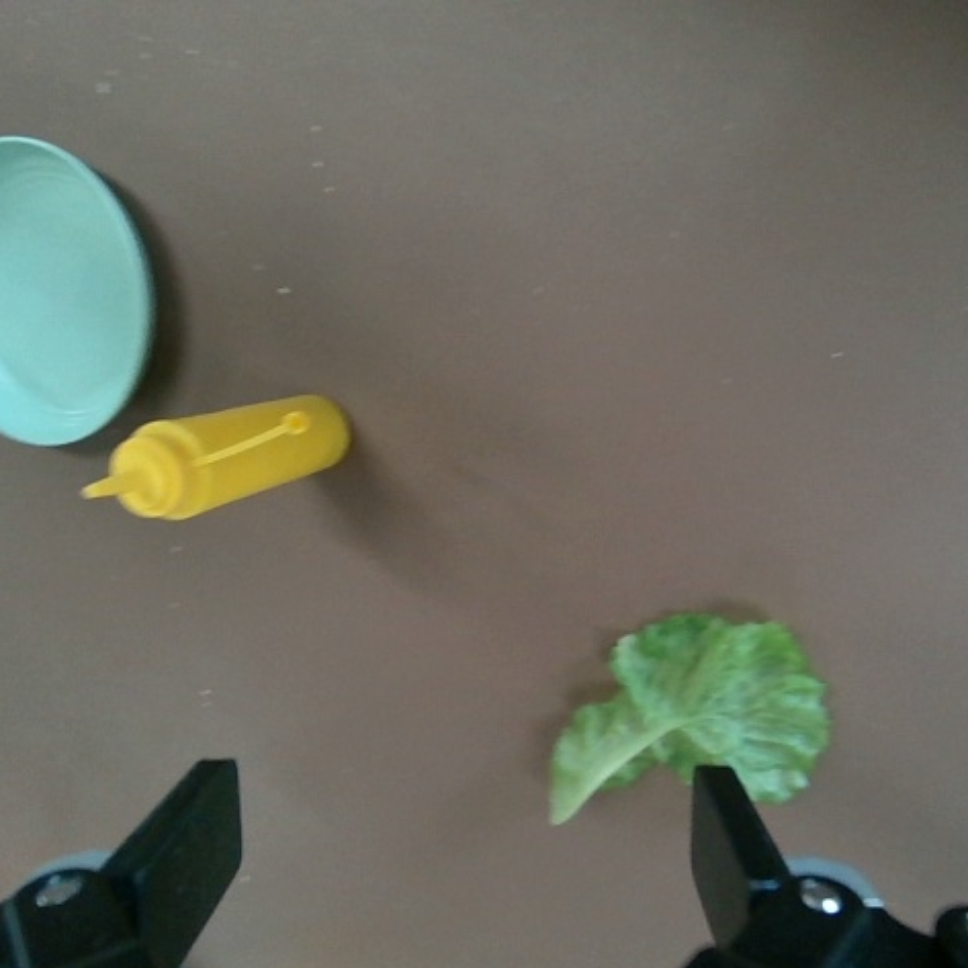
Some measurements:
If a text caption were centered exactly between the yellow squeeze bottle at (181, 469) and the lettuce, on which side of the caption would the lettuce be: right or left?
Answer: right
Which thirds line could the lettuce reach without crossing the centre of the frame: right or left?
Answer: right
